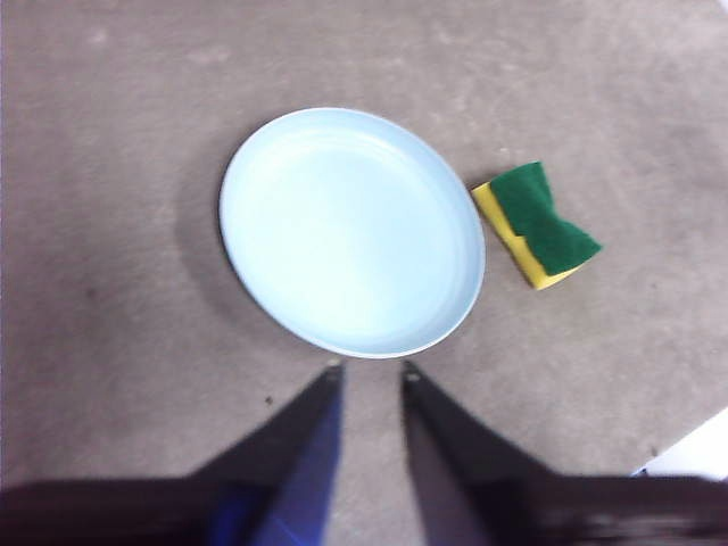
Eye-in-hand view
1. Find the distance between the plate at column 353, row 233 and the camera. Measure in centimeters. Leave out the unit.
39.4
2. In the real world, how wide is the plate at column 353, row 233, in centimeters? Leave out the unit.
20.5
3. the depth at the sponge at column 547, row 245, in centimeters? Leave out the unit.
44.4
